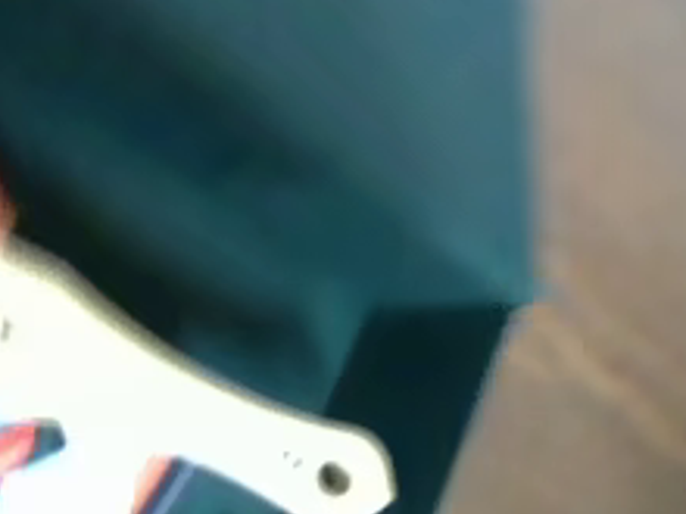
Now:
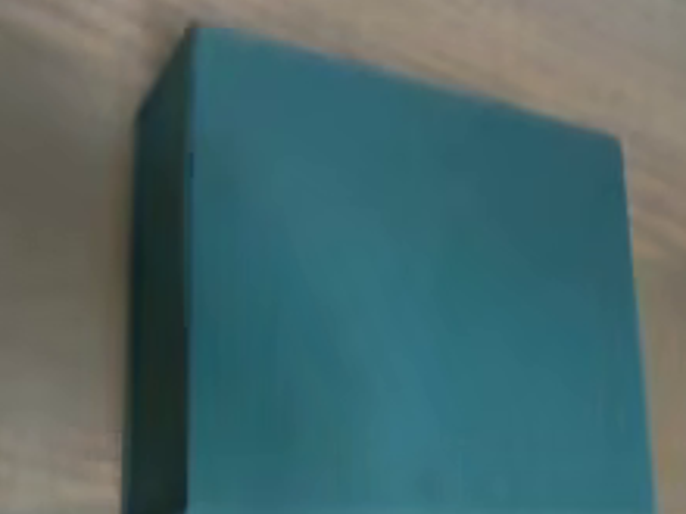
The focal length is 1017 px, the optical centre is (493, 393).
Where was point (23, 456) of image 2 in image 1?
out of view
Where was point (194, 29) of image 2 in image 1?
out of view
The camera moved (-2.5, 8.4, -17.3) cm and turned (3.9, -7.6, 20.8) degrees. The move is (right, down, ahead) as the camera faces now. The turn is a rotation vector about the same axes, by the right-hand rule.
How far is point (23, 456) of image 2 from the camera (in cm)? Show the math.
In image 1: out of view, so can't triangulate
Depth ≈ 37.5 cm
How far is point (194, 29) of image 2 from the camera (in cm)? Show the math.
In image 1: out of view, so can't triangulate
Depth ≈ 36.3 cm
